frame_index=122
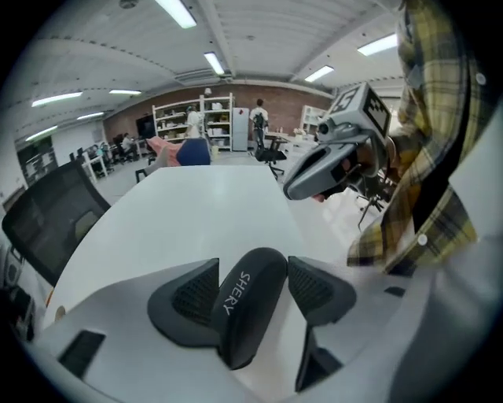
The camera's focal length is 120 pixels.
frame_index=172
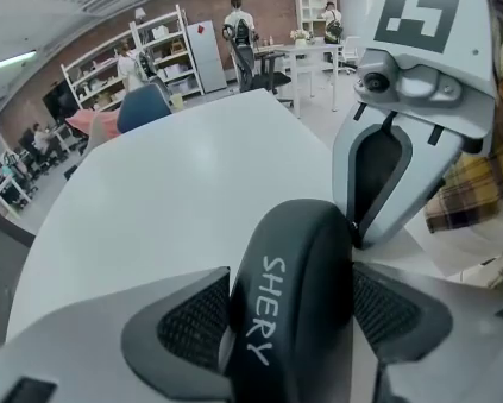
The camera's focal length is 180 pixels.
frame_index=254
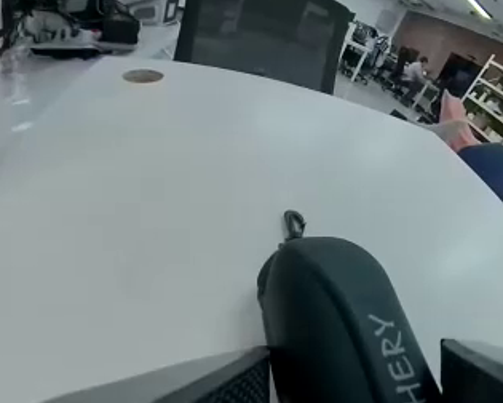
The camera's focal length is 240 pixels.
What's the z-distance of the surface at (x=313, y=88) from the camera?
729 millimetres
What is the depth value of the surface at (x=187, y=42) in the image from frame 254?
640 millimetres
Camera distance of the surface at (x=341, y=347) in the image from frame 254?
85 millimetres
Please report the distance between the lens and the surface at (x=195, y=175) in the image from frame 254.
228 millimetres
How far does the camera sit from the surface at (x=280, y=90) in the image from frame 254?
437 millimetres
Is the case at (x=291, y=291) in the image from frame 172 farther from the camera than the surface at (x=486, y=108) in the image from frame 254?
no
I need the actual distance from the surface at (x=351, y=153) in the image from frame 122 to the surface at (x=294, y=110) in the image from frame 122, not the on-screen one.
5036 millimetres
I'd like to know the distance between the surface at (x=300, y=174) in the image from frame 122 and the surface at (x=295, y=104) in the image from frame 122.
5086 millimetres
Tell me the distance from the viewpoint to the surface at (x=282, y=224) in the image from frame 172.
109 millimetres
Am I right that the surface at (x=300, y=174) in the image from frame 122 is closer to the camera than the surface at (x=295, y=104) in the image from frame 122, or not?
yes
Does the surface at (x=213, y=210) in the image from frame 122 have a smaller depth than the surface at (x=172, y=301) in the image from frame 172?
no
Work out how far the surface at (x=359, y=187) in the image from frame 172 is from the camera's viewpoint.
128 millimetres
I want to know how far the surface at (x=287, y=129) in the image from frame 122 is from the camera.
4057 millimetres
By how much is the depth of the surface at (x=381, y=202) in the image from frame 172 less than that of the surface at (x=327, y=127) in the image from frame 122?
42 millimetres
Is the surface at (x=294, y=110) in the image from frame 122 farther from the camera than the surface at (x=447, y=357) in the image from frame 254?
yes
